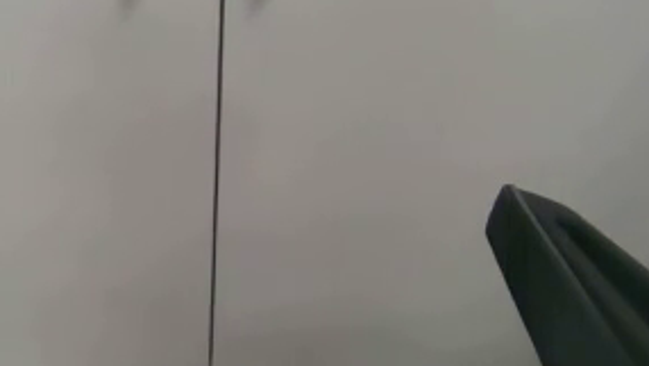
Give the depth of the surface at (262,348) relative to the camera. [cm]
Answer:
68.2
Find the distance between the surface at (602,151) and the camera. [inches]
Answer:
22.6
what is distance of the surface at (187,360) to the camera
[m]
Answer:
0.684
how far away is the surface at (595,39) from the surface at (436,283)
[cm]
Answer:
22.8
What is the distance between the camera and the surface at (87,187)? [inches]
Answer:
21.3
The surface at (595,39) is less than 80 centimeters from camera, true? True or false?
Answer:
true
